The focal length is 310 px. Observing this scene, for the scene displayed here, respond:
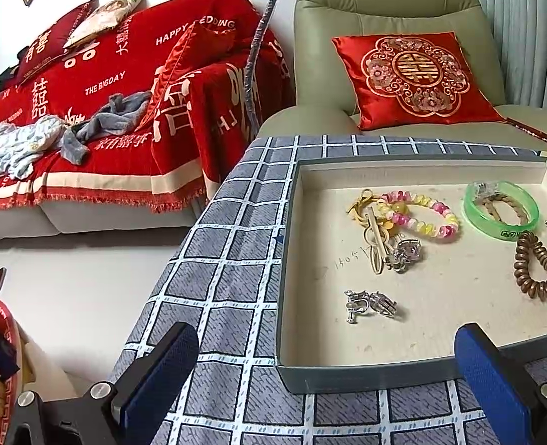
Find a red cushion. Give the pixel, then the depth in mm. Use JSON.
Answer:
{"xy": [416, 78], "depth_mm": 701}

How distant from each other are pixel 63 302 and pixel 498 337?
1.404 metres

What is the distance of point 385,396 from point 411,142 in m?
0.337

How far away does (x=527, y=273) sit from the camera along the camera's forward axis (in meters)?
0.161

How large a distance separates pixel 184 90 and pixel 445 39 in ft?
2.652

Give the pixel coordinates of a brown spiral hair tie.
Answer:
(536, 267)

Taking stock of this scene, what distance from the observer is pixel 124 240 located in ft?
4.270

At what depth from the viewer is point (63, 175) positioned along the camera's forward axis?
961mm

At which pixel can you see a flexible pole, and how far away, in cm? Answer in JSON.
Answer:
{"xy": [262, 21], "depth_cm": 59.0}

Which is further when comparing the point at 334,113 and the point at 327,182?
the point at 334,113

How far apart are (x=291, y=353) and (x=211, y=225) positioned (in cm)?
15.8

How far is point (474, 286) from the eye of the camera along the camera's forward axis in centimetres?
17.5

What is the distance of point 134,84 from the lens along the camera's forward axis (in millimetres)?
1309

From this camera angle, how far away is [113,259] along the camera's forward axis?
1.207 metres

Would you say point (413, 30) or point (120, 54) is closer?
point (413, 30)

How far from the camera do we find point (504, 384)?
0.191 ft

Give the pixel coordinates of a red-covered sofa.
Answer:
(124, 89)

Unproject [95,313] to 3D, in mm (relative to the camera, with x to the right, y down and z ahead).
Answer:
(-677, 322, 982)

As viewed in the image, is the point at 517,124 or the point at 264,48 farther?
the point at 264,48

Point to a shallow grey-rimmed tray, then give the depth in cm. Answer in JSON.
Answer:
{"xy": [373, 377], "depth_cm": 12.8}

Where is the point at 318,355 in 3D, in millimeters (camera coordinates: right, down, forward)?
(24, 76, 164)

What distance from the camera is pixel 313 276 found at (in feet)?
0.702

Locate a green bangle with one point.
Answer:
(500, 211)
